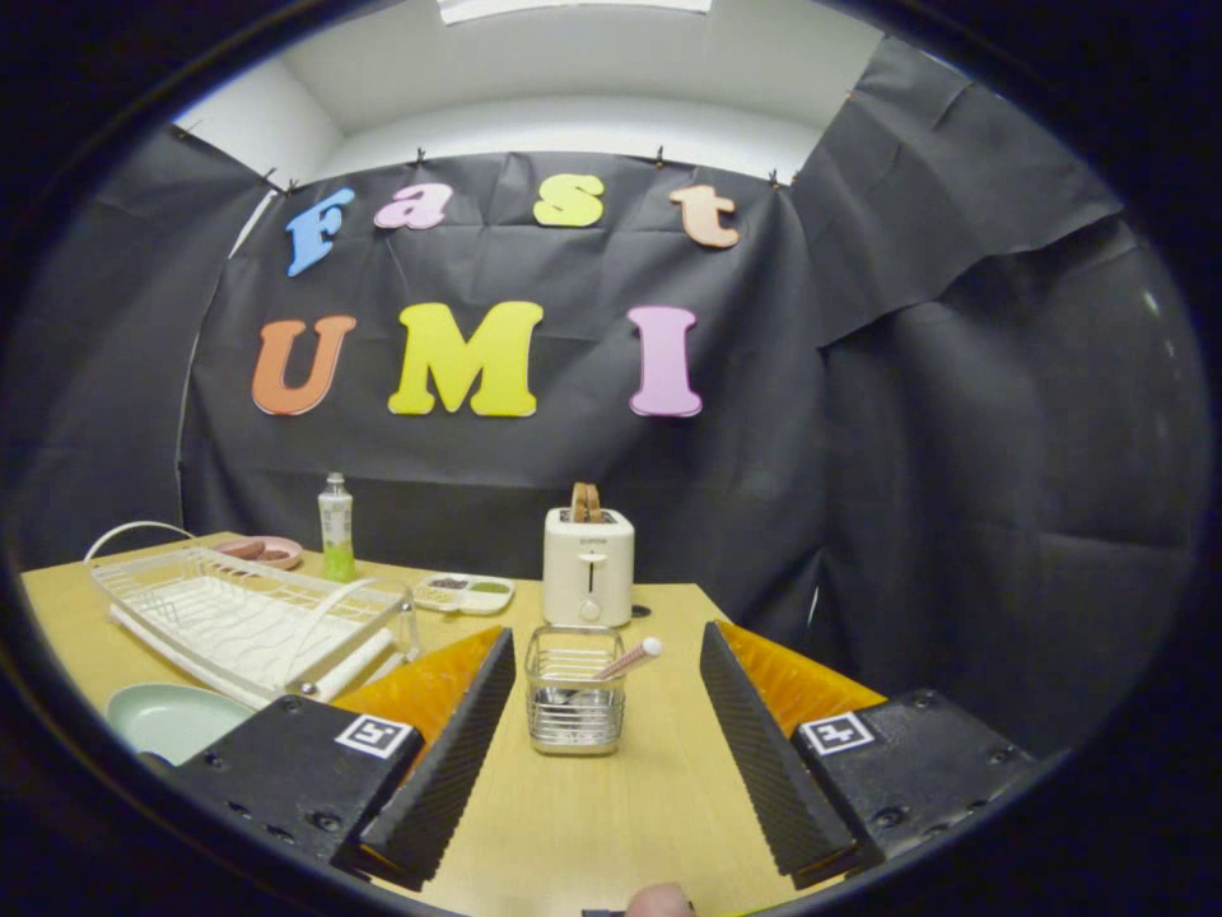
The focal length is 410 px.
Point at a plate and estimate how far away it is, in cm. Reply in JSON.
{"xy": [274, 543], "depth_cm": 62.0}
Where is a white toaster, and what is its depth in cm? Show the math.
Pixel: (584, 549)
Endpoints: (543, 566), (633, 568)
Size in pixels = sqrt((633 - 543)**2 + (568 - 566)**2) = 90 px
Actual size ~ 11.7 cm
Depth = focal length * actual size / size in pixels = 410 * 11.7 / 90 = 53.3 cm
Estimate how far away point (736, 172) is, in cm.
95.4
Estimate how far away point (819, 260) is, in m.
0.874
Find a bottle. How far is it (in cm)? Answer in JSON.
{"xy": [336, 498], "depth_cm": 56.2}
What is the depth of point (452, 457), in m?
0.835
